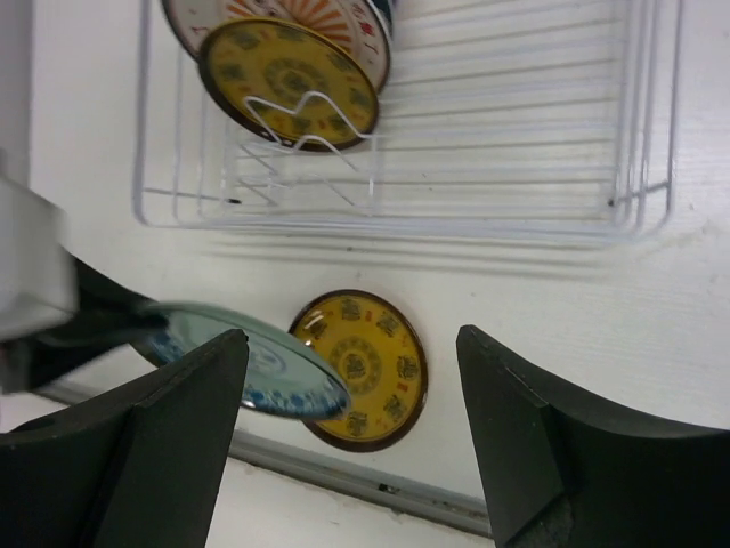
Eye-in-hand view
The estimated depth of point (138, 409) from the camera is 8.2 centimetres.
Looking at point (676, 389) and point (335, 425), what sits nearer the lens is point (676, 389).
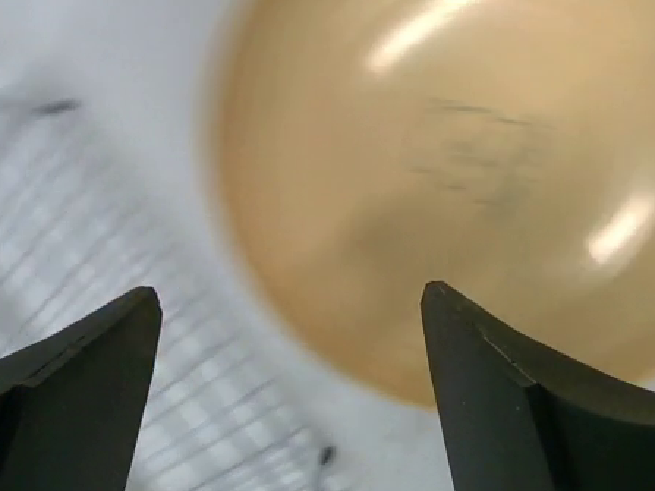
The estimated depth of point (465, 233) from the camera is 22.5 centimetres.
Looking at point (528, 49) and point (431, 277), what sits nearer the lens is point (528, 49).
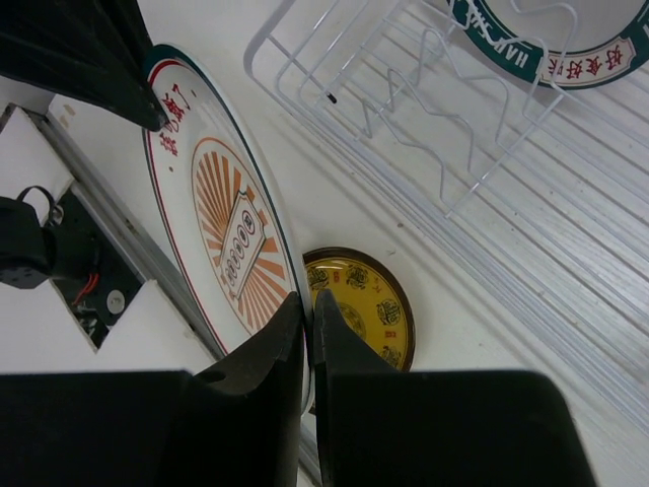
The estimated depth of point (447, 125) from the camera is 36.0 centimetres.
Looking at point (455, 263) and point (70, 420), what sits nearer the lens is point (70, 420).
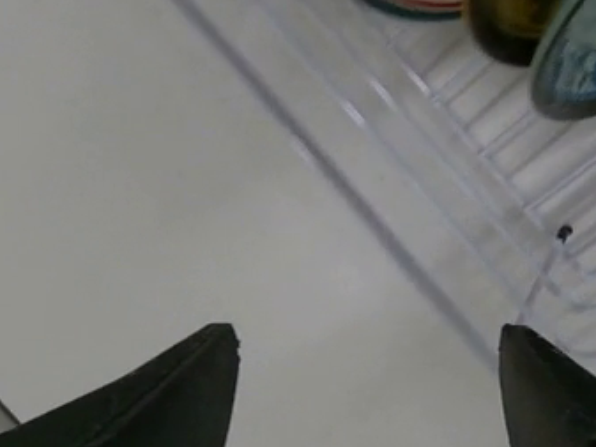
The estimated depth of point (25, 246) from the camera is 45.7 centimetres.
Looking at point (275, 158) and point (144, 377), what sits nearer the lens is point (144, 377).
